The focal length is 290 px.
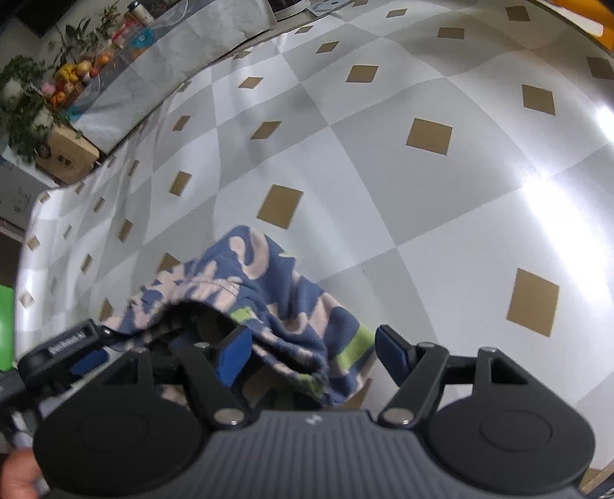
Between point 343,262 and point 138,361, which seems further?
point 343,262

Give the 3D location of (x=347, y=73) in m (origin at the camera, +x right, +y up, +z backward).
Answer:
(0.052, 0.295, -0.371)

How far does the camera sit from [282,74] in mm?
468

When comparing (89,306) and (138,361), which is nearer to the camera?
(138,361)

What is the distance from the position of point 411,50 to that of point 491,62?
0.413 ft

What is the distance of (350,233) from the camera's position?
0.252m

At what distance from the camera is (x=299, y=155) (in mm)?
310

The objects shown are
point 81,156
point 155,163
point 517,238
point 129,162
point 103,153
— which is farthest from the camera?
point 103,153

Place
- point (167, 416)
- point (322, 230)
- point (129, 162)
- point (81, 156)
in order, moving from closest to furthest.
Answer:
point (167, 416)
point (322, 230)
point (129, 162)
point (81, 156)

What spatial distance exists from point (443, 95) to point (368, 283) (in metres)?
0.246

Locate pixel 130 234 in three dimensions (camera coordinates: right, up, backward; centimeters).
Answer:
(-34.5, 5.6, -45.8)

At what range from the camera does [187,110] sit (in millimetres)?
524

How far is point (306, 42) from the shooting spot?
19.66 inches

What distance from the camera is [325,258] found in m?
0.253

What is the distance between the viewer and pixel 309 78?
0.419 metres

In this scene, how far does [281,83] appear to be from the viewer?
1.489 ft

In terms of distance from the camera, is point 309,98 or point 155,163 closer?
point 309,98

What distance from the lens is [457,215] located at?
0.220 meters

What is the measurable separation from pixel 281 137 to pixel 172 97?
48.4 cm

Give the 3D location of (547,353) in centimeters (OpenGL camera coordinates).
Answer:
(18.0, -6.8, -15.6)

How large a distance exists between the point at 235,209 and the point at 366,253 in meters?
0.163

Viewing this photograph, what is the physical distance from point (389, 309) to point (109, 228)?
61.9 centimetres

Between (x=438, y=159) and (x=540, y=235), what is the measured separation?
0.120 meters
